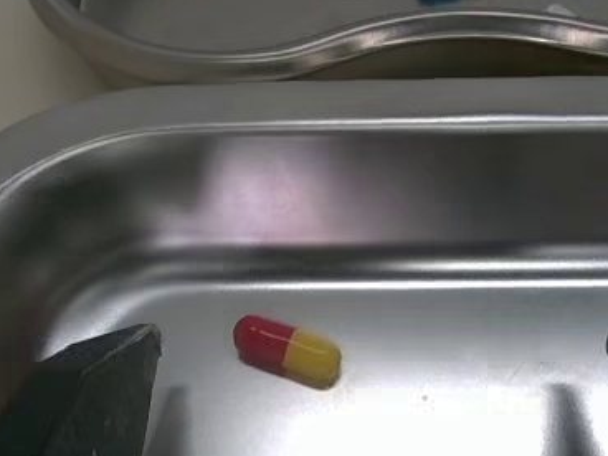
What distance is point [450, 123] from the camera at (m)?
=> About 0.110 m from the camera.
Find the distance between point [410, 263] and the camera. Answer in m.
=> About 0.125 m from the camera.
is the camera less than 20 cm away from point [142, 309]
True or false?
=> True
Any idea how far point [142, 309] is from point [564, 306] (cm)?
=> 8.1 cm
